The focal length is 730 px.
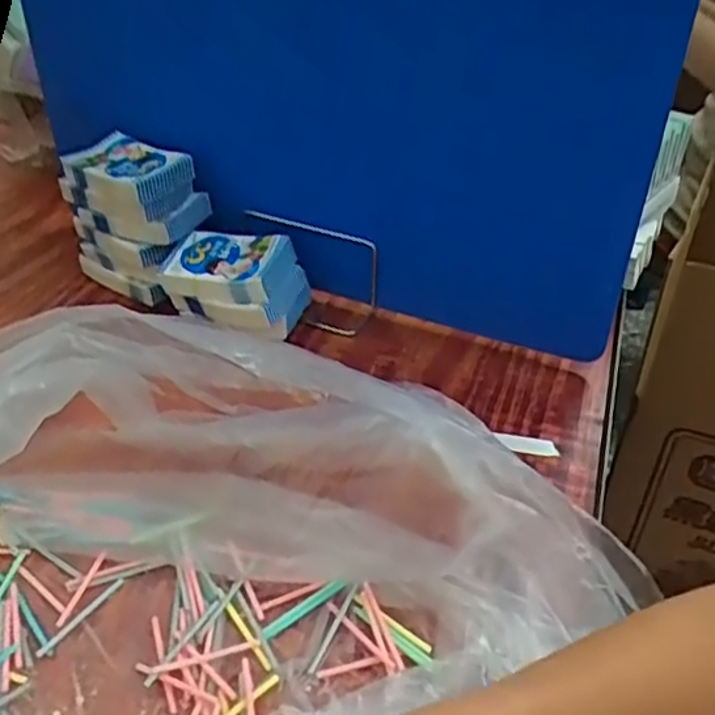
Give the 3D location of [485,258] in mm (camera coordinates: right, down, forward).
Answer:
(109, -84, 624)

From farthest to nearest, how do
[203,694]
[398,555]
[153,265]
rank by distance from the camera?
1. [153,265]
2. [398,555]
3. [203,694]

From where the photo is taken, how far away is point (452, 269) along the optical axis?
0.654 meters

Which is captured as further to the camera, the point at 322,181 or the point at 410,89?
the point at 322,181

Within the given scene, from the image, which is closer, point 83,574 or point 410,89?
point 410,89

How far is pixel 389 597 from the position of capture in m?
0.450

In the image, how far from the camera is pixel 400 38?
1.268 ft

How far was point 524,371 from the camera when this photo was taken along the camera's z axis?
0.639 meters

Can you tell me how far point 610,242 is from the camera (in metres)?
0.555

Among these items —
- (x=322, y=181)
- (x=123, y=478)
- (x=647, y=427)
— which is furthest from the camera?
(x=647, y=427)

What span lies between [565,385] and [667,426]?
273 millimetres

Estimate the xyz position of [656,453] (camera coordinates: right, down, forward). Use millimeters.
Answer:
(353, 114, 861)

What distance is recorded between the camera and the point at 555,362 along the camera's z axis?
0.648 meters

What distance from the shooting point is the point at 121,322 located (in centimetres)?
46.4

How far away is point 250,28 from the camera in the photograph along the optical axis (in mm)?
522

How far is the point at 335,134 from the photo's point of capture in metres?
0.546

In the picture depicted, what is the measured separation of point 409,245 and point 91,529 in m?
0.346

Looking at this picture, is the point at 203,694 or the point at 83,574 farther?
the point at 83,574

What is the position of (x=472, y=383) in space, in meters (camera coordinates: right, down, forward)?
(0.100, 0.022, 0.635)

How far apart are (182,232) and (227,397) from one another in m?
0.255

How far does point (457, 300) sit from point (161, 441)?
0.327m

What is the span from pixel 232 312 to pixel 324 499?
23.0 cm

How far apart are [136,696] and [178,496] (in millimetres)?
133
